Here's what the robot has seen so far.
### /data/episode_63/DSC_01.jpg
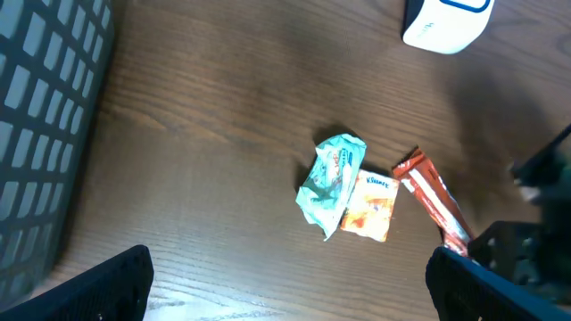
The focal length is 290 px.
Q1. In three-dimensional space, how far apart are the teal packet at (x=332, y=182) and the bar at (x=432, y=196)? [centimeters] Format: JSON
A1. {"result_cm": 14.0}

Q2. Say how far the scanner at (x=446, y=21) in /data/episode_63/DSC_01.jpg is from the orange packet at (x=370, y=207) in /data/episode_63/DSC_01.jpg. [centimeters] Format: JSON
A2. {"result_cm": 23.9}

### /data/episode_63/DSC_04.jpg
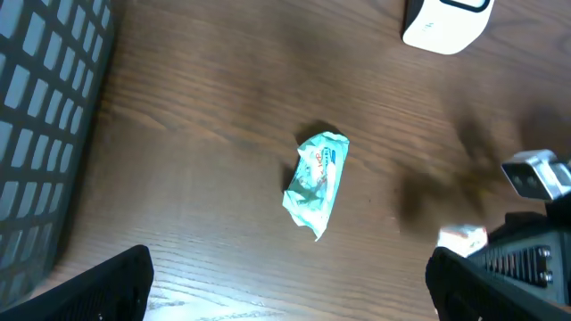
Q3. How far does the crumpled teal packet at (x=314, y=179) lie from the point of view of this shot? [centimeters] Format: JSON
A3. {"result_cm": 32.7}

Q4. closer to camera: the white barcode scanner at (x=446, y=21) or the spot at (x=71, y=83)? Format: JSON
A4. {"result": "spot at (x=71, y=83)"}

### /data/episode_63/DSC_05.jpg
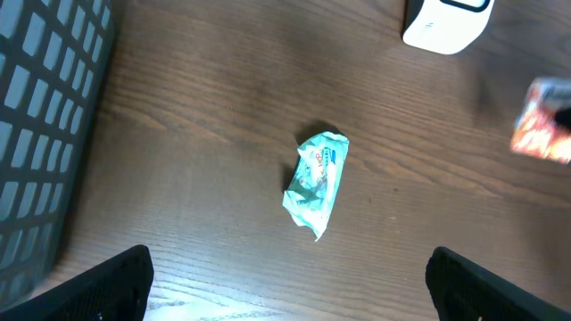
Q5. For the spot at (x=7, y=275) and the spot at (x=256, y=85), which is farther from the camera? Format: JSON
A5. {"result": "spot at (x=256, y=85)"}

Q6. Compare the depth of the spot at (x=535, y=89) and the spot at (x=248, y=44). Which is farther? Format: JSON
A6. {"result": "spot at (x=248, y=44)"}

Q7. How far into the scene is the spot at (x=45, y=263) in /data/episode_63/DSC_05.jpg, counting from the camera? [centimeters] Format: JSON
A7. {"result_cm": 27.7}

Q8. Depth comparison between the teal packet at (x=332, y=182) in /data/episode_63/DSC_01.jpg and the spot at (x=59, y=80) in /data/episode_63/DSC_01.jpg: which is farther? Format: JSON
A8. {"result": "teal packet at (x=332, y=182) in /data/episode_63/DSC_01.jpg"}

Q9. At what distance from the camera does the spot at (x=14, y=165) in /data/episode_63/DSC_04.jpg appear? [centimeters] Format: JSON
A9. {"result_cm": 19.2}

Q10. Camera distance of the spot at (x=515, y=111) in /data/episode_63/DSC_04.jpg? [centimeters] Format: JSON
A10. {"result_cm": 42.5}

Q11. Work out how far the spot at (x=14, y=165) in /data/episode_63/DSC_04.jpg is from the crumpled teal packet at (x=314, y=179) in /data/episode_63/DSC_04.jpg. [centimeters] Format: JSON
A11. {"result_cm": 25.3}

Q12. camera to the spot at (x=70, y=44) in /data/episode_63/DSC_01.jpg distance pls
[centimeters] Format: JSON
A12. {"result_cm": 23.7}

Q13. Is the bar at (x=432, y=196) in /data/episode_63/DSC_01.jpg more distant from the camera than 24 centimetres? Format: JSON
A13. {"result": true}

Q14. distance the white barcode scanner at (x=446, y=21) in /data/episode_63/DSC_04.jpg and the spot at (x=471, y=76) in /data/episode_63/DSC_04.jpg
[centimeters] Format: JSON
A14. {"result_cm": 10.8}

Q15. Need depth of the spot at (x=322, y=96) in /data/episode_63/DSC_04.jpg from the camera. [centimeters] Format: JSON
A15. {"result_cm": 37.3}

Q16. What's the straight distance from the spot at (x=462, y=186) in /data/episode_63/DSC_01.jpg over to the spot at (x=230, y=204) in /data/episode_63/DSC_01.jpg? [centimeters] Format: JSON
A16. {"result_cm": 30.5}

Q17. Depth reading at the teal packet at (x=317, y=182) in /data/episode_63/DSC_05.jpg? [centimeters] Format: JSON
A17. {"result_cm": 32.4}

